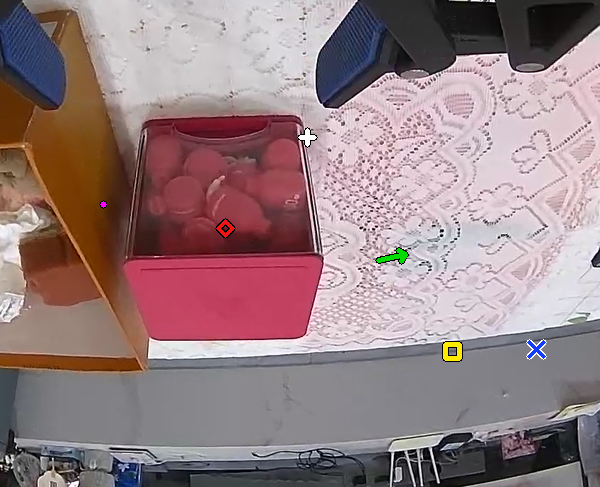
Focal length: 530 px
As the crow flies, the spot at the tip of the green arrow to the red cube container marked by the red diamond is 256 mm.
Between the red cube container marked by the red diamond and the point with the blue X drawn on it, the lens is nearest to the red cube container marked by the red diamond.
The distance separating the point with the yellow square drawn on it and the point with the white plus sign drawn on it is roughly 1699 mm.
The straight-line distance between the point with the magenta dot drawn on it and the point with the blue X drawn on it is 1964 mm.
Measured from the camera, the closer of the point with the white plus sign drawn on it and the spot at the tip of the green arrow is the point with the white plus sign drawn on it.
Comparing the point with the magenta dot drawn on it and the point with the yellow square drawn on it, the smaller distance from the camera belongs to the point with the magenta dot drawn on it.
